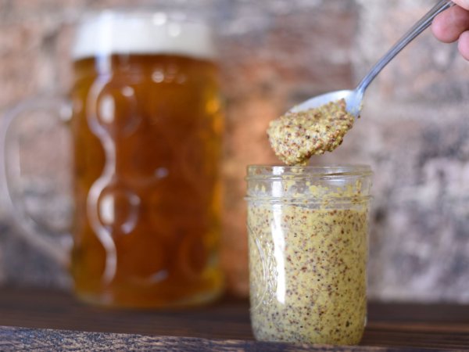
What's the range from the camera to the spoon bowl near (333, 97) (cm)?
57.9cm.
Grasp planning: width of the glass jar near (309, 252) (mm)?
65mm.
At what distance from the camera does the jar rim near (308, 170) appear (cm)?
53.2cm.
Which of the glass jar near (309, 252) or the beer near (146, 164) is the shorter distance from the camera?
The glass jar.
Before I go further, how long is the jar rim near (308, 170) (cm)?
6.9cm.
